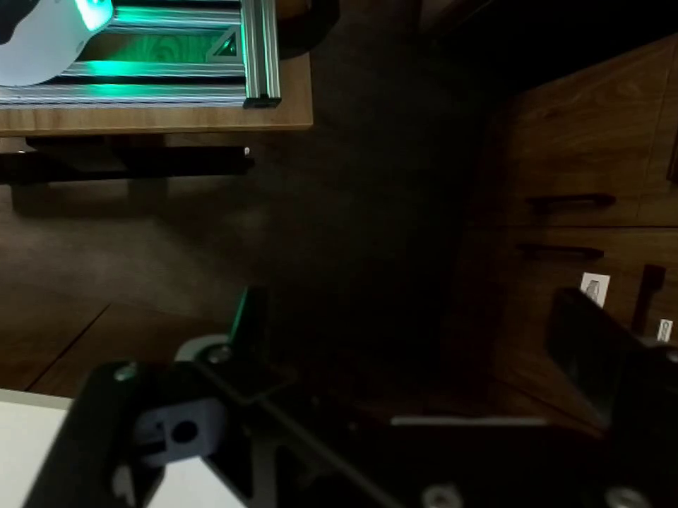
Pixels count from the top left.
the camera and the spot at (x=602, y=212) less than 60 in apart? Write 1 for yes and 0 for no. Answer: 1
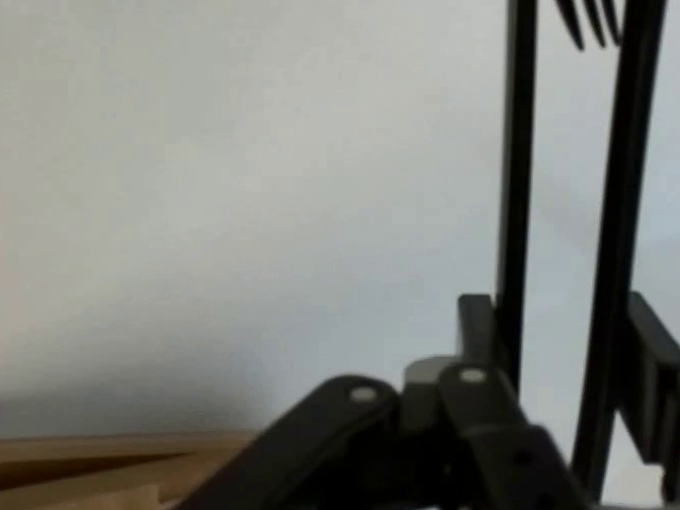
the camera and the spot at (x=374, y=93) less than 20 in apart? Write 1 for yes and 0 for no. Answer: 1
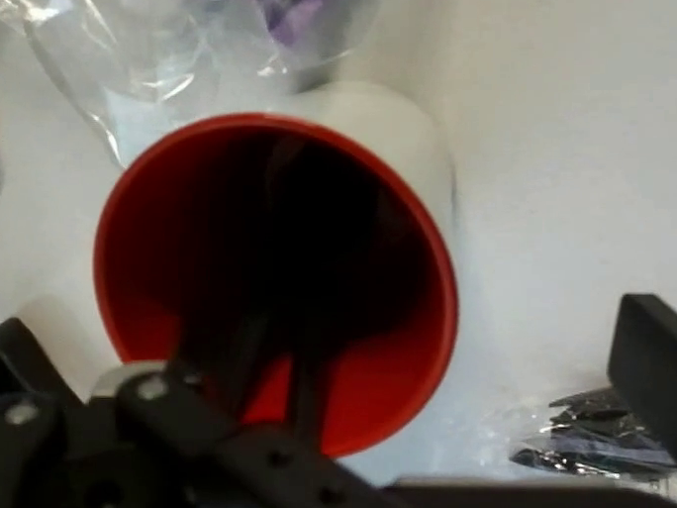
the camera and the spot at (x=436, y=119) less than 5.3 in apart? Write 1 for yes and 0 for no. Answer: 0
